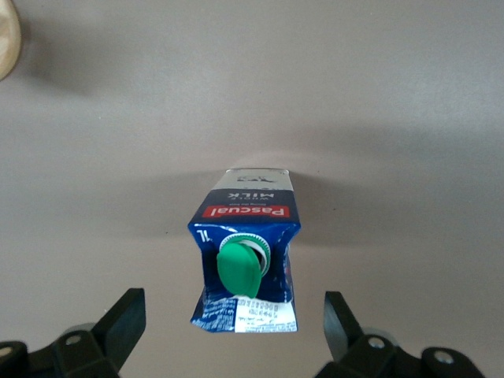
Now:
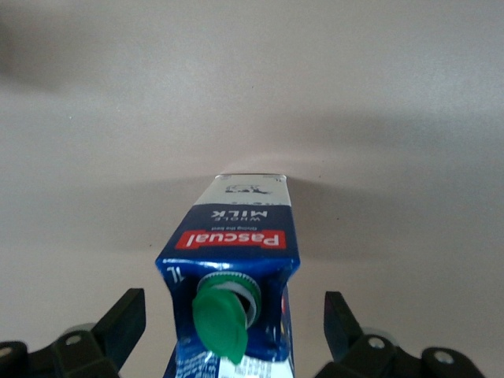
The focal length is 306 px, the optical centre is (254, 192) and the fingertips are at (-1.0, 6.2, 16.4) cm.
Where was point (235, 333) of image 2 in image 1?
[251, 276]
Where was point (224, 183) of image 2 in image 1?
[235, 175]
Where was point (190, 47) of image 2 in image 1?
[207, 58]
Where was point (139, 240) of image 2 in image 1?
[157, 228]
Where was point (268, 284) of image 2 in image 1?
[275, 244]
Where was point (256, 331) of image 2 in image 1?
[266, 280]
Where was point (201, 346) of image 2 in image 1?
[223, 290]
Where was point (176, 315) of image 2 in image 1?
[204, 267]
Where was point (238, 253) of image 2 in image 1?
[252, 220]
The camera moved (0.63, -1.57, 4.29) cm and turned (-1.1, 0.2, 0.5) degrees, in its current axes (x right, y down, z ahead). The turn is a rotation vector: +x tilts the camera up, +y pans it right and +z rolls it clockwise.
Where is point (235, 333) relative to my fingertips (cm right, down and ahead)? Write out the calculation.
In image 1: (251, 276)
Lens distortion: small
Corrected for the turn = (251, 276) rotated by (1.1, -0.2, -0.5) degrees = (251, 270)
Shift in y = 270 - 333 = -63 px
Pixels from centre = 270 - 192 = 78 px
Depth = (focal length × move down - pixels from centre × move ahead) / shift = (306 × (-1.57) - 78 × 4.29) / (-63) = (-480.42 - 334.62) / (-63) = -815.04 / (-63) = 12.9 cm
Right of the camera = (x - centre x) × depth / focal length = (235 - 254) × 12.9 / 306 = -0.8 cm
Down from the camera = (y - centre y) × depth / focal length = (333 - 192) × 12.9 / 306 = 5.9 cm
Offset = (right, down, depth) - fingertips = (-0.8, 5.9, 12.9) - (-1.0, 6.2, 16.4) = (0.2, -0.3, -3.5) cm
Between the fingers? maybe
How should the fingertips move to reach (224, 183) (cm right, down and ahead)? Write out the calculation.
In image 1: (235, 175)
Lens distortion: small
Corrected for the turn = (235, 175) rotated by (1.1, -0.2, -0.5) degrees = (234, 169)
Shift in y = 169 - 183 = -14 px
Pixels from centre = 169 - 192 = -23 px
Depth = (focal length × move down - pixels from centre × move ahead) / shift = (306 × (-1.57) - (-23) × 4.29) / (-14) = (-480.42 - (-98.67)) / (-14) = -381.75 / (-14) = 27.3 cm
Right of the camera = (x - centre x) × depth / focal length = (224 - 254) × 27.3 / 306 = -2.7 cm
Down from the camera = (y - centre y) × depth / focal length = (183 - 192) × 27.3 / 306 = -0.8 cm
Offset = (right, down, depth) - fingertips = (-2.7, -0.8, 27.3) - (-1.0, 6.2, 16.4) = (-1.7, -7.0, 10.9) cm
Between the fingers? no
